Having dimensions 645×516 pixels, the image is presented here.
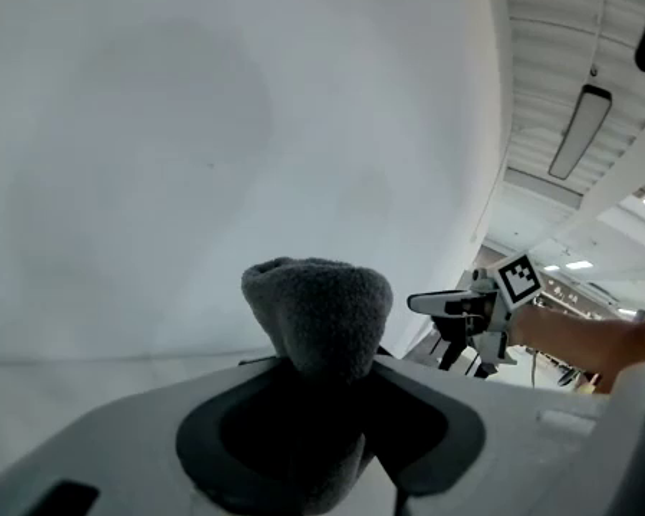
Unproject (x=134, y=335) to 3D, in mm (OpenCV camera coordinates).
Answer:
(-230, 96, 210)

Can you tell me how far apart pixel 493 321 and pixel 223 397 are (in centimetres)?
32.0

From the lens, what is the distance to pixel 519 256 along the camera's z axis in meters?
0.239

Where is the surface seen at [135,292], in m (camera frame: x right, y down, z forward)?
(-0.205, 0.039, 0.196)

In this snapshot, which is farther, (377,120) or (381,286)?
(377,120)

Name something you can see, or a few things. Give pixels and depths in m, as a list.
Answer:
- bunched cloth (316, 309): 0.086 m

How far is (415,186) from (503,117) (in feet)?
4.498

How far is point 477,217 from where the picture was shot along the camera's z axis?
1.565 m

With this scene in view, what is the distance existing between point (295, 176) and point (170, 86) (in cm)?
17.3

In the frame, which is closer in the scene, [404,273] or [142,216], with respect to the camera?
[142,216]

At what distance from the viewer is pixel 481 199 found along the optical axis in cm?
139.7

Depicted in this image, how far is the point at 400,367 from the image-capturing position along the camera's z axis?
0.301 feet

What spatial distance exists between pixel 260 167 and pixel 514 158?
3062mm

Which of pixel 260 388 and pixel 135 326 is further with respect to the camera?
pixel 135 326

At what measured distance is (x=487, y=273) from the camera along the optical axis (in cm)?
28.6

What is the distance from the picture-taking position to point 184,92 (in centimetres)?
14.4

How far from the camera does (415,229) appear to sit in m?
0.654

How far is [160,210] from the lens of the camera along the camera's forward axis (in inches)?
7.15
